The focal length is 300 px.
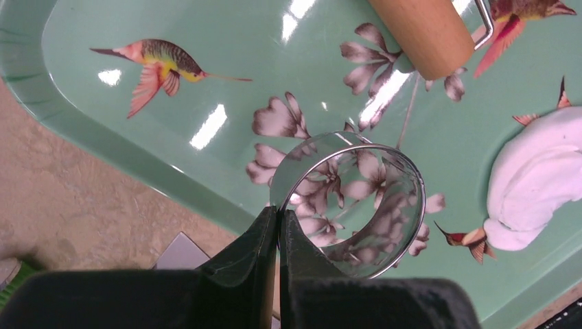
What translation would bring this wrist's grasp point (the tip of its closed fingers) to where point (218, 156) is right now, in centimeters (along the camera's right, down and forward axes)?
(-4.1, -3.1, 4.1)

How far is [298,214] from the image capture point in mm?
215

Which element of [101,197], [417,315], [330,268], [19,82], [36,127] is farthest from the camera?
[101,197]

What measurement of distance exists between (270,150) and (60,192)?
0.140 m

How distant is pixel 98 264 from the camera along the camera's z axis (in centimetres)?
21.7

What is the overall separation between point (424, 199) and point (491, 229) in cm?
13.6

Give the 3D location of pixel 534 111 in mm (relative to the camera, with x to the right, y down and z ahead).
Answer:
(167, -39, 204)

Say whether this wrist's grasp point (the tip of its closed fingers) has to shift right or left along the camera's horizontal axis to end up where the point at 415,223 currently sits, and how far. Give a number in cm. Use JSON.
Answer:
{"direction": "right", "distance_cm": 7.2}

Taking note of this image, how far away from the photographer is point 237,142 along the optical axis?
0.187m

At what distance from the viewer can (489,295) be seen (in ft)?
0.937

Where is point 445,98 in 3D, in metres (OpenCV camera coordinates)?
(0.098, -0.045, 0.191)

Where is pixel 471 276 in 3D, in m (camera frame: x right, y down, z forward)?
(0.162, 0.101, 0.270)

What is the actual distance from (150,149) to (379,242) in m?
0.149

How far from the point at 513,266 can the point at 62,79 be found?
1.236 feet

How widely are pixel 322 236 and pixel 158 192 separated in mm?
123

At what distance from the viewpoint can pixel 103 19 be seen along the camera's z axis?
150 millimetres

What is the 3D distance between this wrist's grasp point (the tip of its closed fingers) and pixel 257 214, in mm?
67

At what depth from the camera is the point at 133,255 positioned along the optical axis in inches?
8.54

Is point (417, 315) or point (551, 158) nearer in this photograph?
point (417, 315)

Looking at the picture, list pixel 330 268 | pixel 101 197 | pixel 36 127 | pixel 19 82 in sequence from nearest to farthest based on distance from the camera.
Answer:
pixel 330 268 < pixel 19 82 < pixel 36 127 < pixel 101 197

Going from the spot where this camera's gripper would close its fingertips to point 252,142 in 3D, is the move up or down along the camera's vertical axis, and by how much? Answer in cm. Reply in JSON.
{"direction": "up", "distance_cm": 4.0}

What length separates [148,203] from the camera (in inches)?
7.91

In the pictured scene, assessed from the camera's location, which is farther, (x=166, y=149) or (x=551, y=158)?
(x=551, y=158)

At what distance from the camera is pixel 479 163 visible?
21.6cm

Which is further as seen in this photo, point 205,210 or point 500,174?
point 500,174

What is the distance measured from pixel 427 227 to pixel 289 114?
0.147m

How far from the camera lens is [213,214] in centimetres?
19.5
